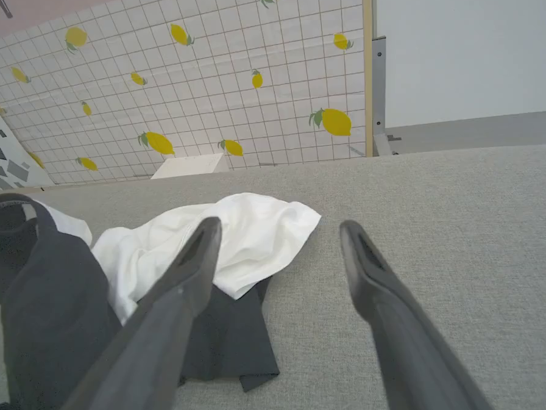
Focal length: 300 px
* **the spot at pixel (452, 135) range from camera:** 1.046 meters
* **true distance the spot at pixel (464, 48) to the spot at pixel (134, 381):** 1.120 meters
* **est. distance the spot at pixel (194, 198) to the spot at pixel (452, 135):** 1.003 meters
* **the spot at pixel (194, 198) depth estimate:** 0.405 meters
